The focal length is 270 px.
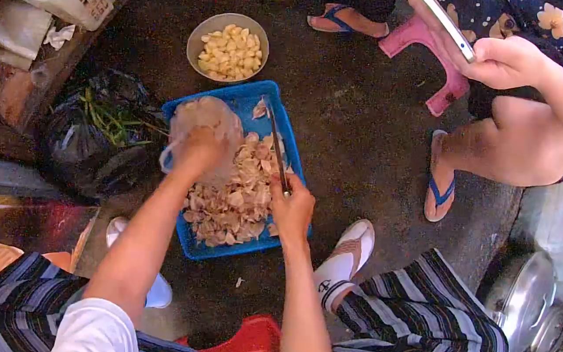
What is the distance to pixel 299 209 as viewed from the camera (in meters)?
0.42

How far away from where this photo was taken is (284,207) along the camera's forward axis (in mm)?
430

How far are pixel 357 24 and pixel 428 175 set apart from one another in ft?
1.52

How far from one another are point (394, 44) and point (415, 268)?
0.62 m

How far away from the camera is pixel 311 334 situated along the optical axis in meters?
0.33

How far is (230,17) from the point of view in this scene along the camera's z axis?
0.58 meters

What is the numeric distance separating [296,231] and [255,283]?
10.25 inches

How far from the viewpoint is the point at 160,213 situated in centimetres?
31.7

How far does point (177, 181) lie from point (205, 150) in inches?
3.15

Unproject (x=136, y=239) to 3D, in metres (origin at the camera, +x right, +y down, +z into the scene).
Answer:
(-0.172, 0.078, 0.285)

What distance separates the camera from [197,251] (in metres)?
0.57

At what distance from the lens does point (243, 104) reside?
2.005 feet

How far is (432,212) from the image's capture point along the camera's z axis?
0.66 m

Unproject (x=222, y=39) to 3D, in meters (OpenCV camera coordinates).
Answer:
(-0.133, -0.335, 0.591)

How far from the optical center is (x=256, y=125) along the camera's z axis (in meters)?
0.63

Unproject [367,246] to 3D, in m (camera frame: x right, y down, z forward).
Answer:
(0.212, 0.166, 0.616)
